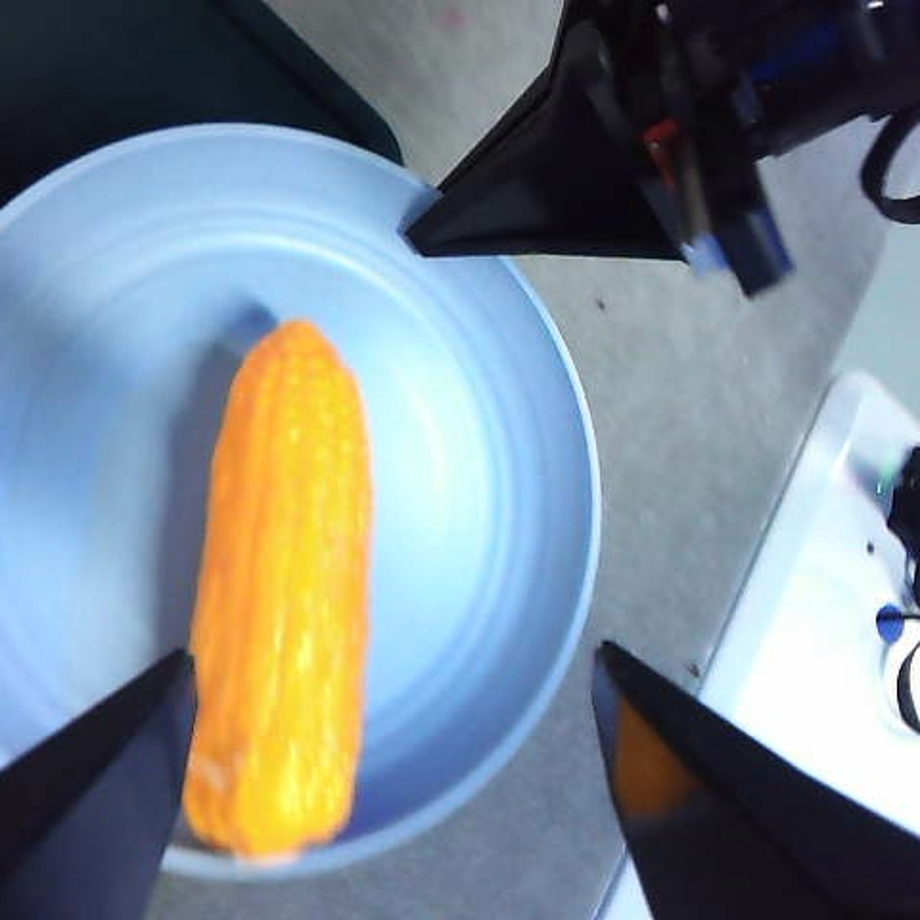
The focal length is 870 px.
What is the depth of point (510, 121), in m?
0.247
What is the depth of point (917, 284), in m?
0.485
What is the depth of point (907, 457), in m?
0.461
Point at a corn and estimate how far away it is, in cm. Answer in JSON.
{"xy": [278, 614], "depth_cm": 21.6}
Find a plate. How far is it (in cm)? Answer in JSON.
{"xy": [39, 384], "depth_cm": 24.7}
